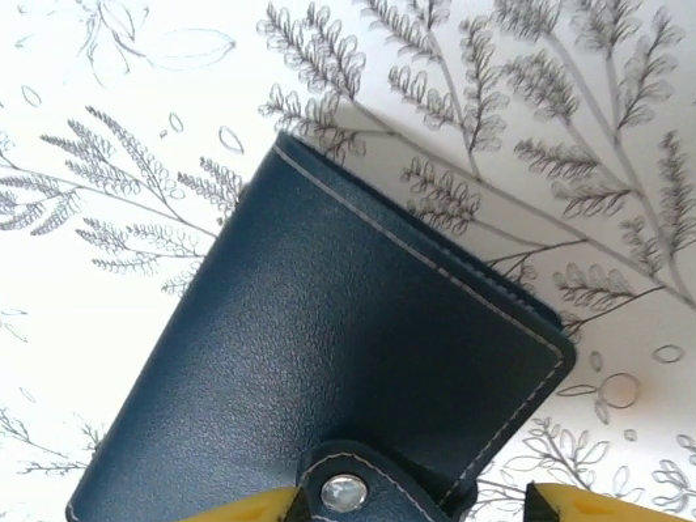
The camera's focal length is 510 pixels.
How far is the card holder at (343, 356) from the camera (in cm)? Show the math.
Physical size ≈ 7.6 cm
Edge pixels: (167, 324), (464, 517)
Apparent size = √((464 - 167)² + (517 - 324)²) = 354 px
Depth = focal length · physical size / apparent size = 510 · 7.6 / 354 = 10.9 cm
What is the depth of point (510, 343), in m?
0.102
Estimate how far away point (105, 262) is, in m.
0.124
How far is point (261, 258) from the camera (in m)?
0.102
